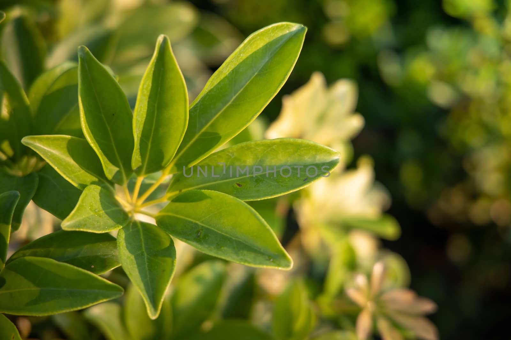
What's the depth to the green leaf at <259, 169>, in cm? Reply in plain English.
In camera coordinates, the green leaf at <259, 169> has a depth of 29.3 centimeters.
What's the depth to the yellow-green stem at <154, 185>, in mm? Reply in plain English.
The distance from the camera to the yellow-green stem at <154, 185> is 316 millimeters.
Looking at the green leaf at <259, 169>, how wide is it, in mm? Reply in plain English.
A gripper closing on the green leaf at <259, 169> needs an opening of about 29 millimeters.
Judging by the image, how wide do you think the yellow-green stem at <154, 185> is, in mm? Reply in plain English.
From the image, the width of the yellow-green stem at <154, 185> is estimated at 3 millimeters.
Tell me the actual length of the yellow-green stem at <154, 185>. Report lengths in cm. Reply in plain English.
The actual length of the yellow-green stem at <154, 185> is close to 2.9 centimeters.
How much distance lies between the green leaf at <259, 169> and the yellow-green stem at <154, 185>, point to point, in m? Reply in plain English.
The direct distance between the green leaf at <259, 169> and the yellow-green stem at <154, 185> works out to 0.062 meters.
